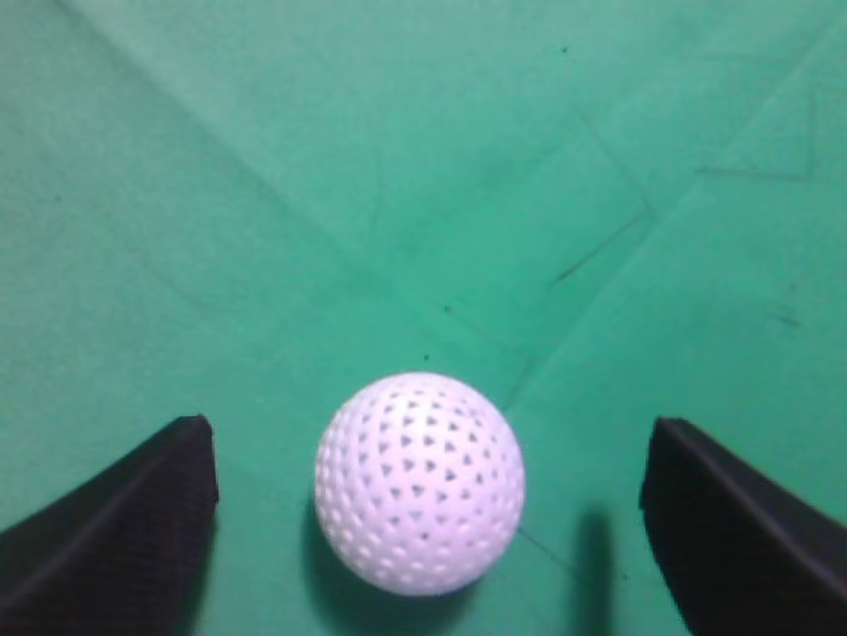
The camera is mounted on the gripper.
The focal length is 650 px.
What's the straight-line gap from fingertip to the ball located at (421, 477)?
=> That's about 14 mm.
